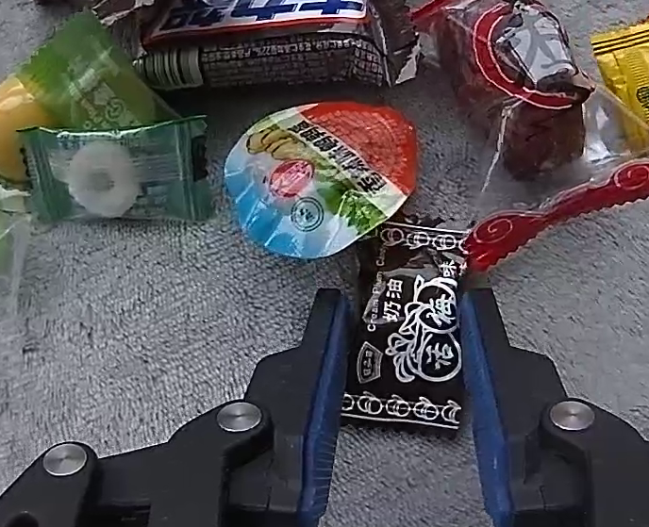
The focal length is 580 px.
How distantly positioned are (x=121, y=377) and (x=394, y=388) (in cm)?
6.1

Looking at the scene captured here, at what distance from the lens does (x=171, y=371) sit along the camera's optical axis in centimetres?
12.7

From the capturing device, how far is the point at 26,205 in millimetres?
136

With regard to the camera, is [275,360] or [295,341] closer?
[275,360]

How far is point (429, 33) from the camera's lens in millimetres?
141

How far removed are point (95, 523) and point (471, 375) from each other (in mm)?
66

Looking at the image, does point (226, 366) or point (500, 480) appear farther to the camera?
point (226, 366)

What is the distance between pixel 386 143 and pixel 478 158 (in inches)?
1.12

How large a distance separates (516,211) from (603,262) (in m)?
0.032

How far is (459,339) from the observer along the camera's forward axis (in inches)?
4.76

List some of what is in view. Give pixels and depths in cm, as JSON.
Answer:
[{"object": "black plum candy packet", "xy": [406, 340], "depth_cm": 12.1}, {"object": "round foil-lidded jelly cup", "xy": [319, 177], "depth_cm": 12.0}]

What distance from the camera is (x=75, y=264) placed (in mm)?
133

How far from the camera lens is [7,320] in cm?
12.9

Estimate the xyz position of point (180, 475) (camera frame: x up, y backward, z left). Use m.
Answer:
(-0.029, -0.073, 0.020)

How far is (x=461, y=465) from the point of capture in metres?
0.123

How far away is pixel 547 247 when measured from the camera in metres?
0.137

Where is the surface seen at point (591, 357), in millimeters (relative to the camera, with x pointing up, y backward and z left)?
(-25, -130, -64)
